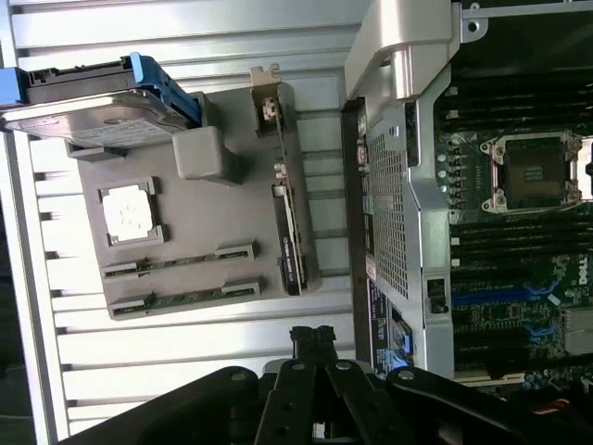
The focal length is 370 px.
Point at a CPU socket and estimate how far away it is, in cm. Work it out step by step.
Pixel: (534, 166)
Edge pixels: (490, 174), (577, 171)
Size in the image = √((577 - 490)² + (174 - 171)²) = 87 px
Real size ≈ 8.2 cm
Distance from the camera = focal length × real size / size in the image = 370 × 8.2 / 87 = 34.9 cm
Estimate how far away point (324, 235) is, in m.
0.37
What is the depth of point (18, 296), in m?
0.37
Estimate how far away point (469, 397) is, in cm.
9.1
